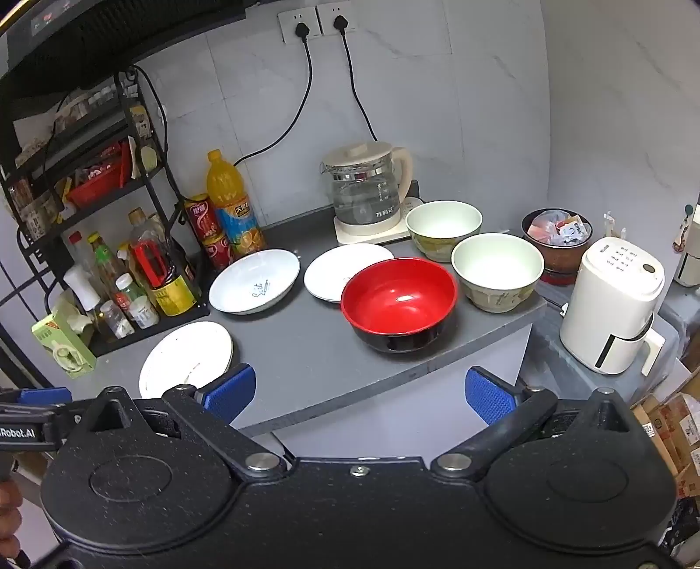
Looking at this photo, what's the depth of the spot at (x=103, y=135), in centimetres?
48.4 centimetres
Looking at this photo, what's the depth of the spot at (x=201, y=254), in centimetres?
69.9 centimetres
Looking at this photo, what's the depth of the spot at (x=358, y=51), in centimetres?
59.7 centimetres
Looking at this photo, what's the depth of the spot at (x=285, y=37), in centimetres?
52.9 centimetres
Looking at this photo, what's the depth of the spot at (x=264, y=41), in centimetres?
52.3 centimetres
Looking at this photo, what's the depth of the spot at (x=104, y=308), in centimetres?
54.1 centimetres
